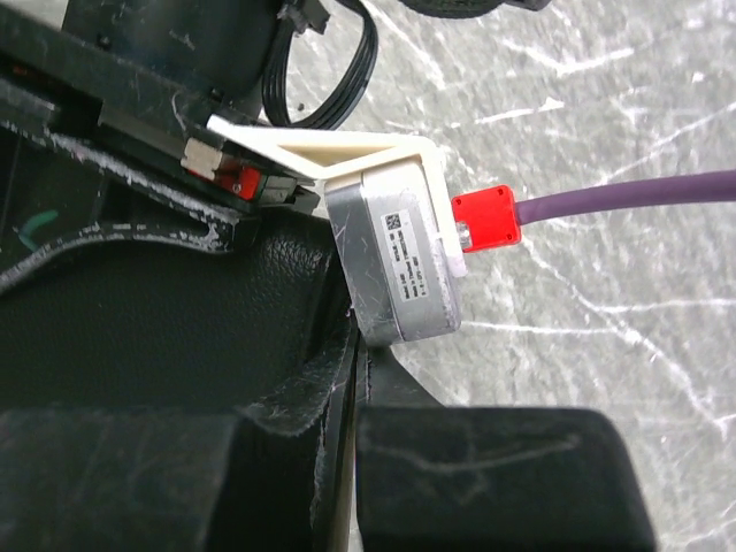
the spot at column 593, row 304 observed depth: 16.4 inches
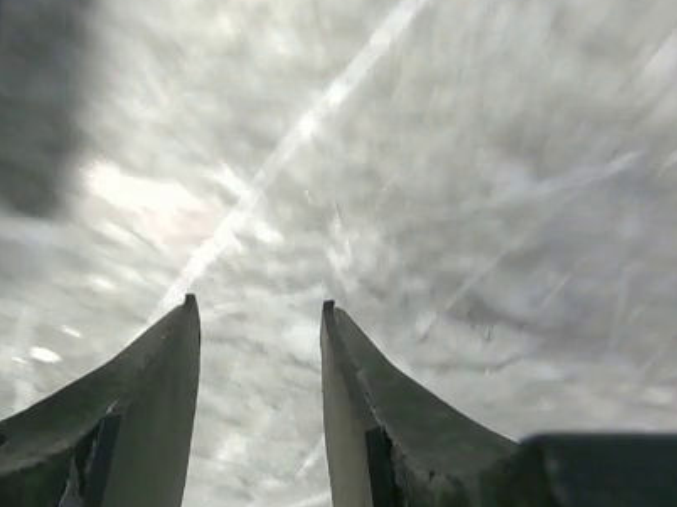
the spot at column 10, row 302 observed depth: 9.3 inches
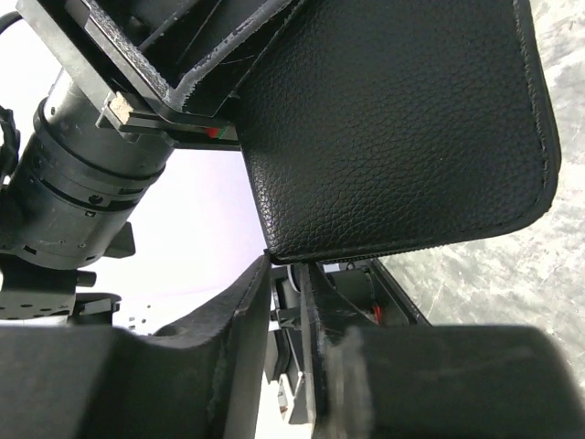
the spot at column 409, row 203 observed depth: 4.4 inches
